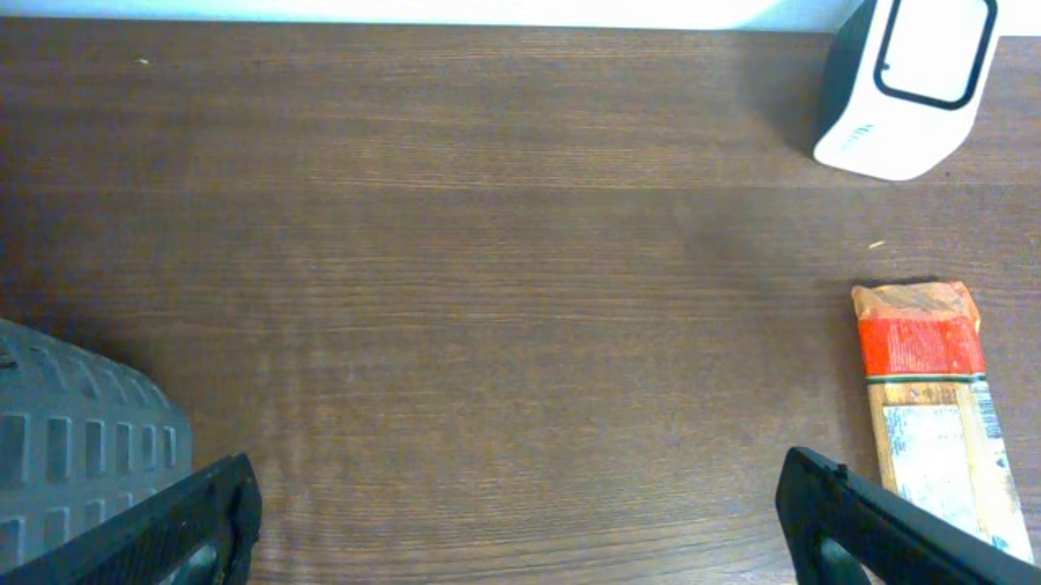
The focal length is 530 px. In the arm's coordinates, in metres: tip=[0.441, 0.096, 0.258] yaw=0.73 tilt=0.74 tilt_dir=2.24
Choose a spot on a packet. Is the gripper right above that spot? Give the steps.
Packet: at (936, 413)
Where the gripper would land: (496, 453)
Offset right in the image ≈ 0.296 m
Offset up in the image ≈ 0.029 m
Image right, in the arm's axes = (cos(yaw), sin(yaw)) = (cos(0.73), sin(0.73)) = (0.745, 0.667)
Image up, in the arm's axes = (-sin(yaw), cos(yaw)) = (-0.667, 0.745)
Move = offset right × image right + offset up × image up = 0.296 × (0.745, 0.667) + 0.029 × (-0.667, 0.745) = (0.201, 0.219) m
Target = tip + move = (0.441, 0.096) + (0.201, 0.219) = (0.642, 0.315) m
Length of the move = √(0.201² + 0.219²) = 0.297 m
Lined up (within 0.02 m)? 0.297 ≥ 0.02, so no
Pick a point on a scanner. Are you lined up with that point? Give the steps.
Scanner: at (903, 82)
Where the gripper would land: (496, 453)
Offset right in the image ≈ 0.281 m
Offset up in the image ≈ 0.257 m
Image right, in the arm's axes = (cos(yaw), sin(yaw)) = (cos(0.73), sin(0.73)) = (0.745, 0.667)
Image up, in the arm's axes = (-sin(yaw), cos(yaw)) = (-0.667, 0.745)
Move = offset right × image right + offset up × image up = 0.281 × (0.745, 0.667) + 0.257 × (-0.667, 0.745) = (0.038, 0.379) m
Target = tip + move = (0.441, 0.096) + (0.038, 0.379) = (0.479, 0.475) m
Length of the move = √(0.038² + 0.379²) = 0.381 m
Lined up (within 0.02 m)? 0.381 ≥ 0.02, so no
